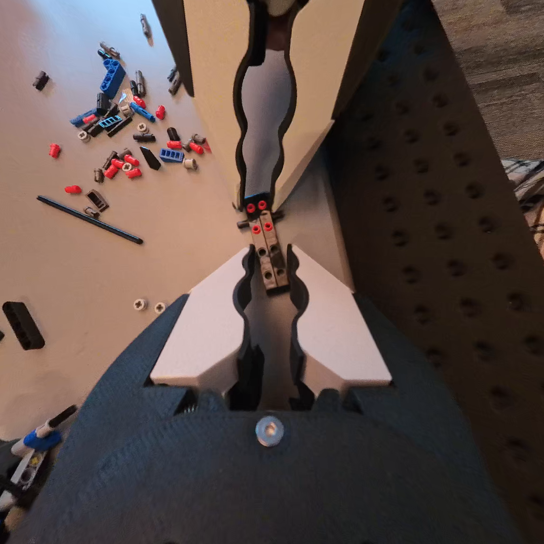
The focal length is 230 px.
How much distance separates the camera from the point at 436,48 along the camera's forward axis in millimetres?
155

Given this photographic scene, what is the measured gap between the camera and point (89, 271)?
164mm

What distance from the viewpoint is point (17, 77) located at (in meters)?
0.209

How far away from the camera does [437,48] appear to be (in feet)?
0.510

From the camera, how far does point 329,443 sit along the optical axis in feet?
0.155

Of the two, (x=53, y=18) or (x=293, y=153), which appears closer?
(x=293, y=153)

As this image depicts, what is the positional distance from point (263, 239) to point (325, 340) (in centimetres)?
9.2

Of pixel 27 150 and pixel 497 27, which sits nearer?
pixel 27 150

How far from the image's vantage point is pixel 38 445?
13.4 centimetres

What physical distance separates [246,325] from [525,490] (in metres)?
0.146

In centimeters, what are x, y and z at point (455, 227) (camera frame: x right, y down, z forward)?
(10.4, -2.5, 12.9)

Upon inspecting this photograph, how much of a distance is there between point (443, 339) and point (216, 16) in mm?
175

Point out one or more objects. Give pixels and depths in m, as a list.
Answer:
- long black axle [88, 219]: 0.168 m
- black perforated board [441, 235]: 0.129 m
- black beam [23, 325]: 0.152 m

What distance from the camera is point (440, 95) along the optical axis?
148 millimetres

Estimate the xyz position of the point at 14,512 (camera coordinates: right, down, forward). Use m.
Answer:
(-0.129, 0.121, 0.115)

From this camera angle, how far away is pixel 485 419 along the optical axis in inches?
4.28

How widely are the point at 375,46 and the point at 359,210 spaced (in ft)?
0.239

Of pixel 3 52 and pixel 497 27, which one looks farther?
pixel 497 27
